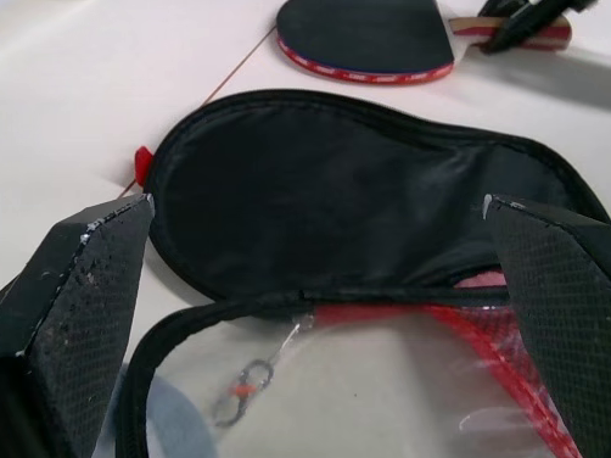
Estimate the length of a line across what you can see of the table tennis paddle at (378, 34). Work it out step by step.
Real size ≈ 18.2 cm
Opposite edges: (278, 34), (492, 34)
Size in pixels = 492 - 278 = 214 px
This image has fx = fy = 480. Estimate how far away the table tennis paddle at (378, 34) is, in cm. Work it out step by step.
Distance = focal length × real size / size in pixels = 480 × 18.2 / 214 = 40.8 cm
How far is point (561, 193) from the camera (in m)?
0.289
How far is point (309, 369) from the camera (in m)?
0.218
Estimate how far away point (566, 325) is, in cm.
7.2
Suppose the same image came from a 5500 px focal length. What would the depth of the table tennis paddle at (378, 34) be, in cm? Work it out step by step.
Distance = focal length × real size / size in pixels = 5500 × 18.2 / 214 = 467.8 cm
